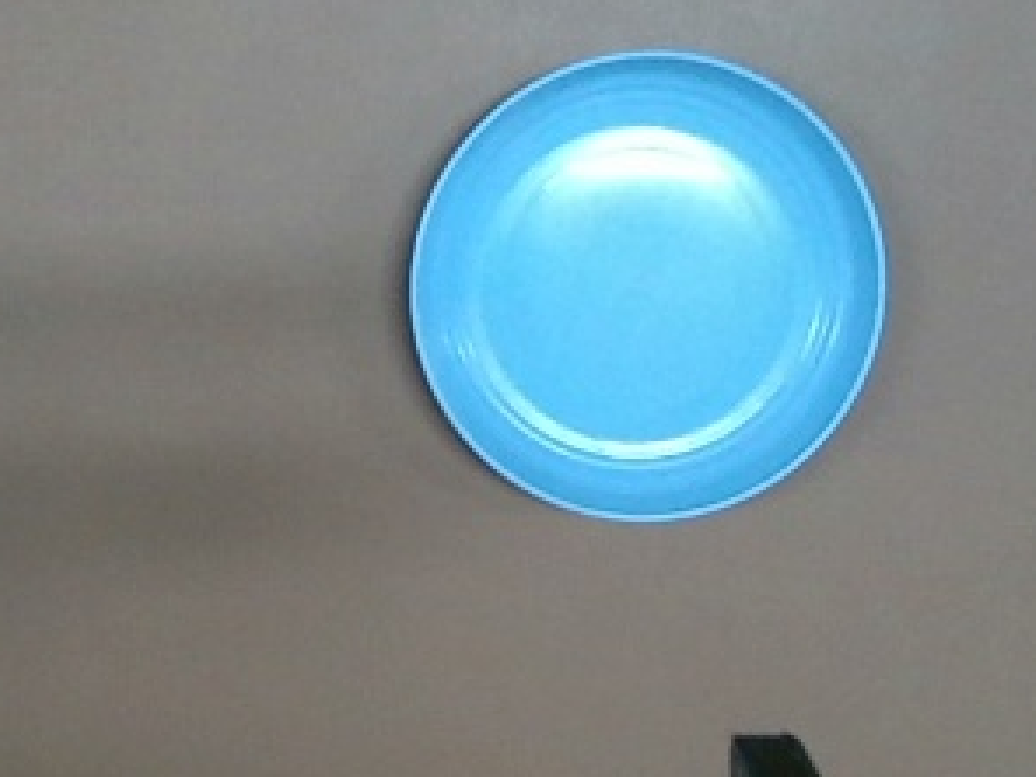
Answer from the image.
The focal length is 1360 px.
Q: Can I get the width of the blue plate at pixel (x=645, y=274)?
A: About 19.9cm.
